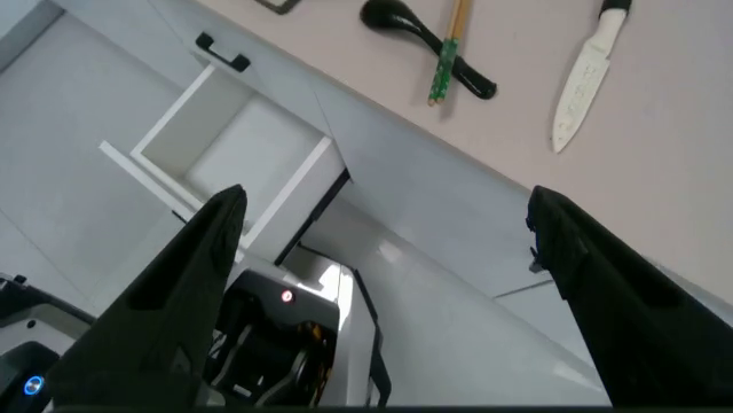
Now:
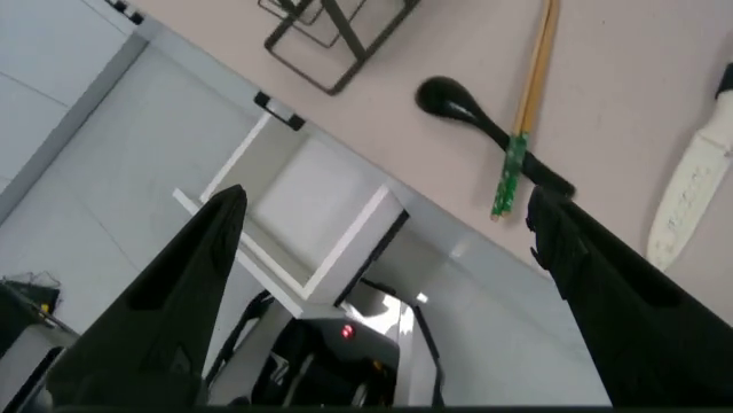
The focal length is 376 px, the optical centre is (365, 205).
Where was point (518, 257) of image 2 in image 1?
[451, 144]
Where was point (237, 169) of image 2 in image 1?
[173, 124]
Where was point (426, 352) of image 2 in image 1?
[366, 312]
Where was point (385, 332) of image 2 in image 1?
[325, 294]
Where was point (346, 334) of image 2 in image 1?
[286, 299]
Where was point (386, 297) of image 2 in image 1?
[326, 261]
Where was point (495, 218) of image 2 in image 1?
[431, 103]
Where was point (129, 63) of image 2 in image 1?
[40, 31]
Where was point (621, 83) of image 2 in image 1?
[531, 7]
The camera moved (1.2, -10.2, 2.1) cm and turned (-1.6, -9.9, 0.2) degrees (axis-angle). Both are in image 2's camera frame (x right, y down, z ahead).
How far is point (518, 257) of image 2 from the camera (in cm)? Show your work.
Same point in image 1: (451, 144)
Lens distortion: small
Without the rotation = (451, 144) rotated by (1.6, 9.9, -0.2) degrees = (523, 129)
Disparity in y = 129 - 257 = -128 px
Pixels from centre = 129 - 205 = -76 px
Depth = (focal length * move down - pixels from centre * move ahead) / disparity = (376 * (-10.2) - (-76) * 2.1) / (-128) = (-3835.2 - (-159.6)) / (-128) = -3675.6 / (-128) = 28.7 cm
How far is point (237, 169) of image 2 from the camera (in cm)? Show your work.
Same point in image 1: (173, 124)
Lens distortion: small
Without the rotation = (173, 124) rotated by (1.6, 9.9, -0.2) degrees = (248, 119)
Disparity in y = 119 - 169 = -50 px
Pixels from centre = 119 - 205 = -86 px
Depth = (focal length * move down - pixels from centre * move ahead) / disparity = (376 * (-10.2) - (-86) * 2.1) / (-50) = (-3835.2 - (-180.6)) / (-50) = -3654.6 / (-50) = 73.1 cm
